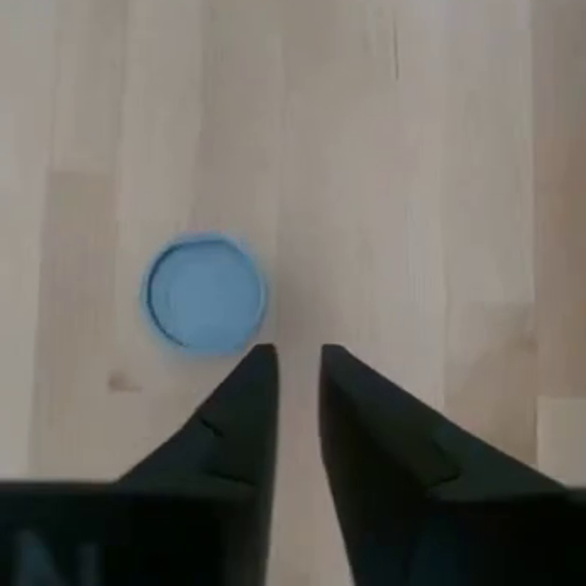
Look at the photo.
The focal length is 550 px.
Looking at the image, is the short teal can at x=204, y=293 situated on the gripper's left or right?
left
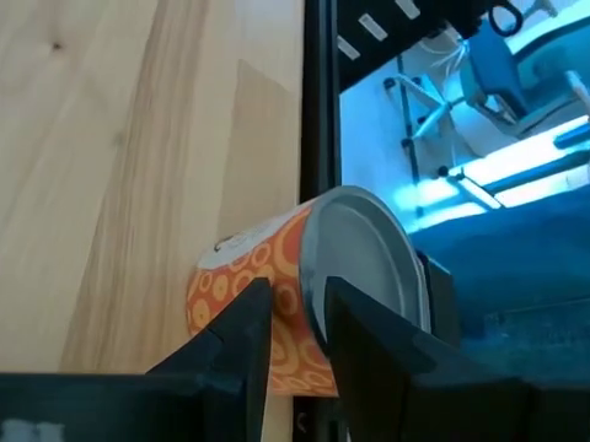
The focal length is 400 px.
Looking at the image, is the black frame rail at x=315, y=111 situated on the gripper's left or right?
right
